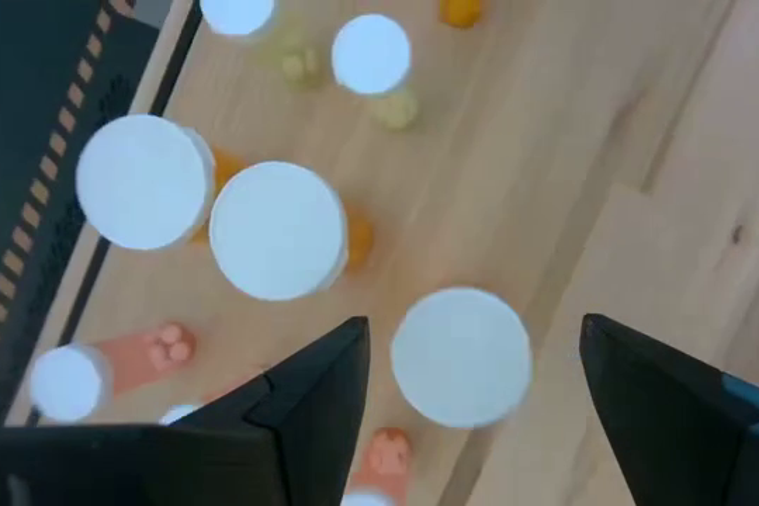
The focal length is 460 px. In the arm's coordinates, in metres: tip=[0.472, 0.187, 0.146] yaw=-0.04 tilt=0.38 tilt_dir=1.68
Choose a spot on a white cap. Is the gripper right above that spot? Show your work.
White cap: pixel (461, 350)
Where the gripper would land: (472, 321)
Gap right in the picture ≈ -0.004 m
Gap up in the picture ≈ -0.009 m
Picture right, in the arm's axes = (cos(yaw), sin(yaw)) = (cos(-0.04), sin(-0.04)) = (0.999, -0.040)
Picture up, in the arm's axes = (-sin(yaw), cos(yaw)) = (0.040, 0.999)
Move = gap right · picture right + gap up · picture up = -0.004 · (0.999, -0.040) + (-0.009) · (0.040, 0.999) = (-0.004, -0.009) m
Target = tip + move = (0.472, 0.187) + (-0.004, -0.009) = (0.468, 0.178) m
Distance to move = √((-0.004)² + (-0.009)²) = 0.010 m
Lined up (within 0.02 m)? 0.010 < 0.02, so yes
